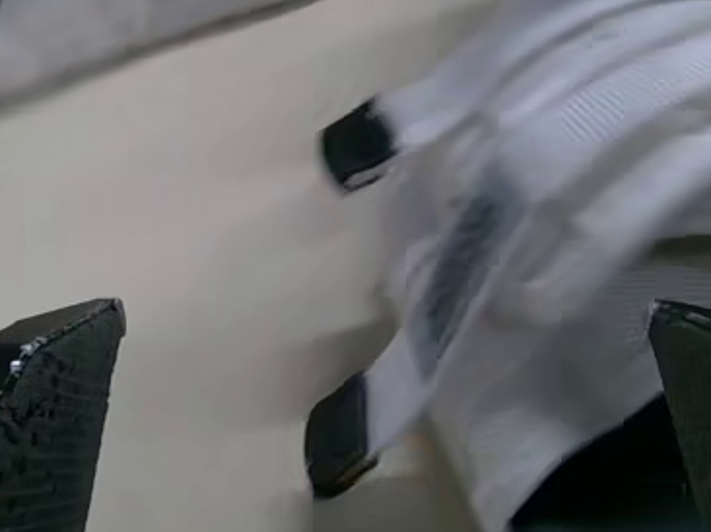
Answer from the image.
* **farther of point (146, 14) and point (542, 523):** point (146, 14)
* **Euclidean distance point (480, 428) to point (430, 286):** 1 inch
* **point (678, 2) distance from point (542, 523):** 4 inches
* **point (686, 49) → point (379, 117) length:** 3 inches
